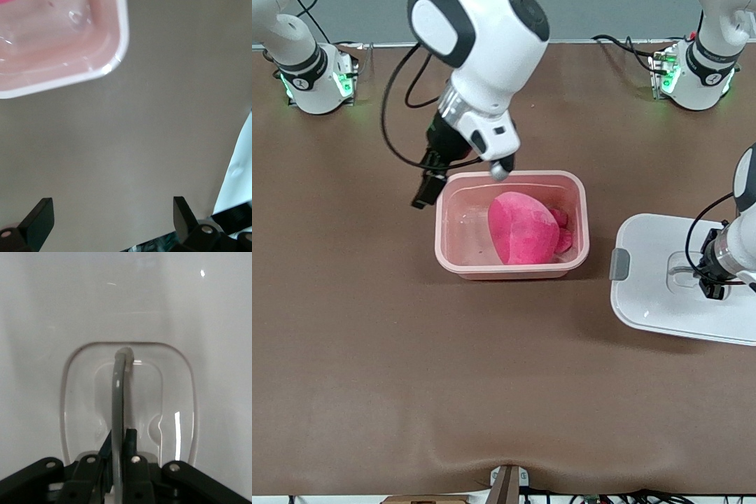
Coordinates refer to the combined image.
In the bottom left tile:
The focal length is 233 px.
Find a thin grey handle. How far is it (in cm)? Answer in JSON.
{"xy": [117, 409], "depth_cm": 13.1}
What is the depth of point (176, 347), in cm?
18.0
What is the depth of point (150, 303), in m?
0.173
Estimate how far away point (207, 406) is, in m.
0.198
